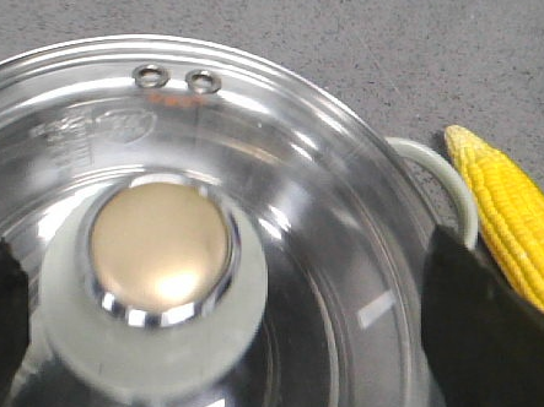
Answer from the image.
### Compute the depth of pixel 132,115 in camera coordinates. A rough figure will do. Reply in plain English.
It's 267mm away.

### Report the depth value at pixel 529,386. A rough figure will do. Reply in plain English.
The camera is 80mm from pixel 529,386.

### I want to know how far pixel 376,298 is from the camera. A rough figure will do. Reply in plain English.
Somewhere near 263mm.

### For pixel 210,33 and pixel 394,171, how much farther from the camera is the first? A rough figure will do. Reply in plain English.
About 200mm further away.

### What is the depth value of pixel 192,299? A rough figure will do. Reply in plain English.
It's 160mm away.

